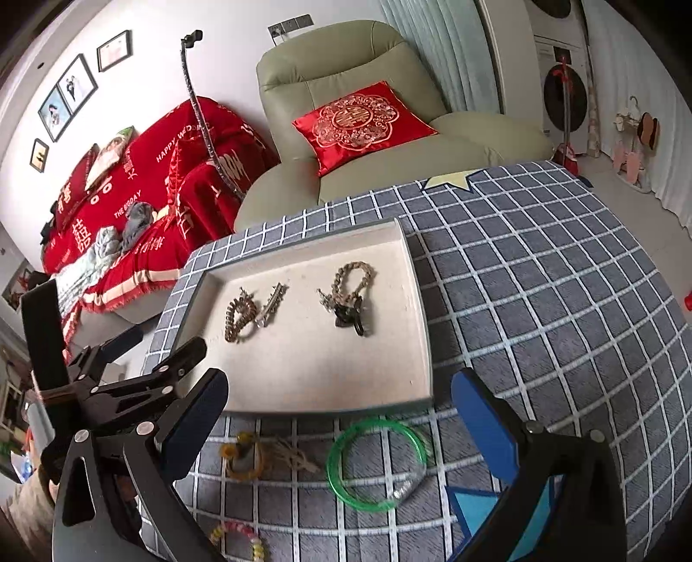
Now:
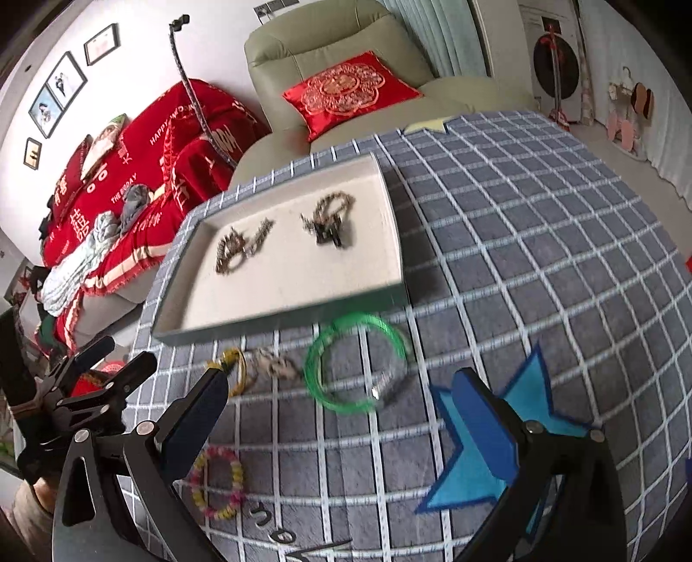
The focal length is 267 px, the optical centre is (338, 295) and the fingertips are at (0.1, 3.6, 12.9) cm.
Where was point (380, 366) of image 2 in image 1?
[401, 468]
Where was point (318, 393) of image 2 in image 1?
[339, 490]
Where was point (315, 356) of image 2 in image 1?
[337, 456]
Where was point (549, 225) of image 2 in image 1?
[572, 315]
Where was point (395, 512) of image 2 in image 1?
out of view
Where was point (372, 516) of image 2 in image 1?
out of view
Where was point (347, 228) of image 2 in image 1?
[369, 309]
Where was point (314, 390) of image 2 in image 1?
[335, 486]
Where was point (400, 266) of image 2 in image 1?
[427, 372]
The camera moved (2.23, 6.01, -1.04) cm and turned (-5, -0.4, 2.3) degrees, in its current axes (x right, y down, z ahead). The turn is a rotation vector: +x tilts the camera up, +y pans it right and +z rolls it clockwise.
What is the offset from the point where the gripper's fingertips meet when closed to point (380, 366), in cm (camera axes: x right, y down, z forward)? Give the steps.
In image 1: (401, 468)
Lens distortion: too large to triangulate
Depth by eye ≈ 18.5 cm
Right of the camera ≈ 3.0 cm
Down from the camera ≈ 5.1 cm
From the fingertips = (right, down, depth) − fingertips = (3.0, 5.1, 18.5) − (0.1, 3.6, 12.9) = (2.9, 1.5, 5.6) cm
Between the fingers? no
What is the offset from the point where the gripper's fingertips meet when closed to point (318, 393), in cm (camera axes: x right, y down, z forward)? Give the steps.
In image 1: (339, 490)
Lens distortion: too large to triangulate
Depth by eye ≈ 18.1 cm
Right of the camera ≈ -1.5 cm
Down from the camera ≈ 7.0 cm
From the fingertips = (right, down, depth) − fingertips = (-1.5, 7.0, 18.1) − (0.1, 3.6, 12.9) = (-1.6, 3.4, 5.2) cm
Between the fingers? no
